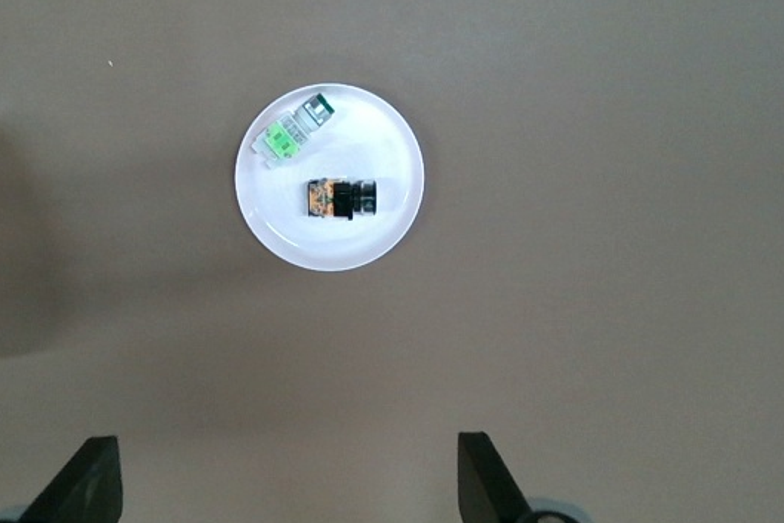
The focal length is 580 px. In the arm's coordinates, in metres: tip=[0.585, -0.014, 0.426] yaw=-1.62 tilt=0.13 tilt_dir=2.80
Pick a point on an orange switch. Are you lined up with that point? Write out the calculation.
Orange switch: pixel (341, 196)
Where the gripper would land: (325, 200)
Offset right in the picture ≈ 0.015 m
Offset up in the picture ≈ 0.004 m
Picture right, in the arm's axes = (cos(yaw), sin(yaw)) = (cos(-1.62), sin(-1.62)) = (-0.049, -0.999)
Picture up, in the arm's axes = (-sin(yaw), cos(yaw)) = (0.999, -0.049)
Move = offset right * picture right + offset up * picture up = 0.015 * (-0.049, -0.999) + 0.004 * (0.999, -0.049) = (0.003, -0.015) m
Target = tip + move = (0.585, -0.014) + (0.003, -0.015) = (0.588, -0.029) m
Length of the move = sqrt(0.003^2 + (-0.015)^2) = 0.015 m
Lined up (within 0.02 m)? 0.015 < 0.02, so yes
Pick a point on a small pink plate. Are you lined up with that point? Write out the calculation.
Small pink plate: pixel (368, 242)
Where the gripper would land: (325, 200)
Offset right in the picture ≈ 0.041 m
Offset up in the picture ≈ -0.047 m
Picture right, in the arm's axes = (cos(yaw), sin(yaw)) = (cos(-1.62), sin(-1.62)) = (-0.049, -0.999)
Picture up, in the arm's axes = (-sin(yaw), cos(yaw)) = (0.999, -0.049)
Move = offset right * picture right + offset up * picture up = 0.041 * (-0.049, -0.999) + (-0.047) * (0.999, -0.049) = (-0.049, -0.039) m
Target = tip + move = (0.585, -0.014) + (-0.049, -0.039) = (0.536, -0.053) m
Length of the move = sqrt((-0.049)^2 + (-0.039)^2) = 0.063 m
Lined up (within 0.02 m)? 0.063 >= 0.02, so no
